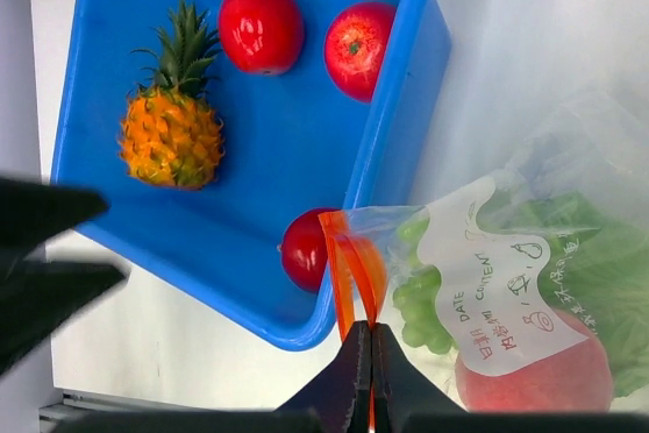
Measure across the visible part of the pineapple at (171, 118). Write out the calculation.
True size ≈ 18.6 cm
Opposite edges: (171, 11), (171, 186)
Size in the image = 186 - 11 = 175 px
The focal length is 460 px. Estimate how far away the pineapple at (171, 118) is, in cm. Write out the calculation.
Distance = focal length × true size / size in the image = 460 × 18.6 / 175 = 48.9 cm
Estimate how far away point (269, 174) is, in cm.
49.5
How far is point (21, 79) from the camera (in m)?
0.76
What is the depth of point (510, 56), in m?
0.37
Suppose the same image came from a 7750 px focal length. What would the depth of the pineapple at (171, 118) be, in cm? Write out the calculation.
Distance = focal length × true size / size in the image = 7750 × 18.6 / 175 = 823.7 cm
